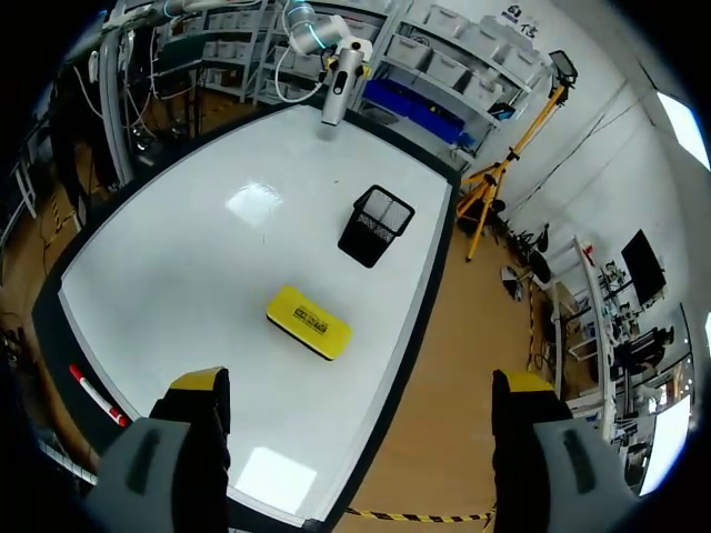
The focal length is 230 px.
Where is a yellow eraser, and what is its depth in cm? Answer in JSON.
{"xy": [297, 315], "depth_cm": 28.2}
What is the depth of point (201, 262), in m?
0.290
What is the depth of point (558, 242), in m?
2.102
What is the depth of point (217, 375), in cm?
8.6
